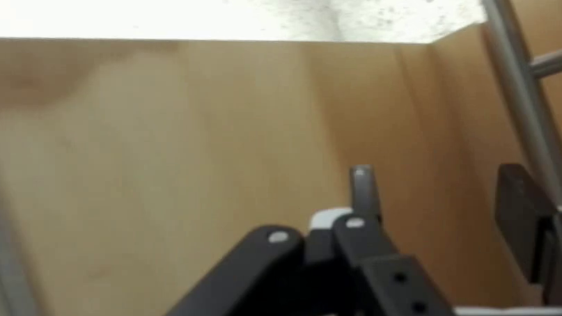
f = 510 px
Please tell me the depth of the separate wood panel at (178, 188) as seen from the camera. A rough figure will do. 27 centimetres or so.
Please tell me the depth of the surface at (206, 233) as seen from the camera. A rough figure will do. 28 centimetres or so.
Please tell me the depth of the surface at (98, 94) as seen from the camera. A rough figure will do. 26 centimetres or so.
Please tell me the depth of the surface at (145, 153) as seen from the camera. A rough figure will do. 27 centimetres or so.
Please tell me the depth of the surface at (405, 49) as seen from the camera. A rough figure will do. 50 centimetres or so.
